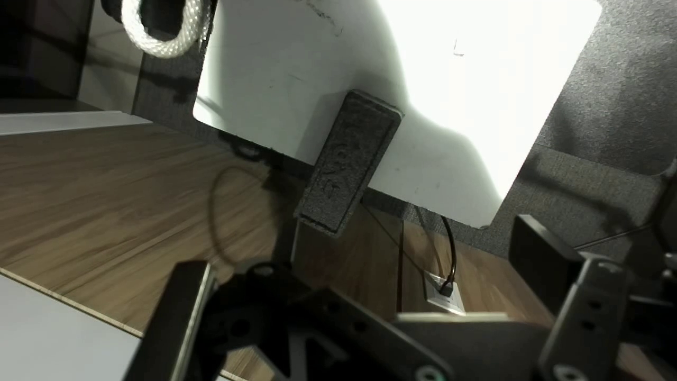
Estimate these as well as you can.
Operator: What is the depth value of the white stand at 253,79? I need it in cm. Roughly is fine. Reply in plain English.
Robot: The white stand at 253,79 has a depth from the camera of 36 cm.
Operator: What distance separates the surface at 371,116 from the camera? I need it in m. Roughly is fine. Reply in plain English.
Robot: The camera is separated from the surface at 371,116 by 0.31 m.
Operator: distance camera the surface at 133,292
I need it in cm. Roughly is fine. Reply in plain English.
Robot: Along the camera's viewing axis, the surface at 133,292 is 51 cm out.
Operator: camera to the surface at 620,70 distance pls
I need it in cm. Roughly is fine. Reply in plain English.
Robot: The distance from the camera to the surface at 620,70 is 35 cm.
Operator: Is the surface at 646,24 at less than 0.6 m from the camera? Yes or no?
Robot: yes
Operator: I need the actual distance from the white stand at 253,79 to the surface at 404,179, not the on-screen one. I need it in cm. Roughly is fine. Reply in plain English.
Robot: From the white stand at 253,79 to the surface at 404,179 it is 17 cm.
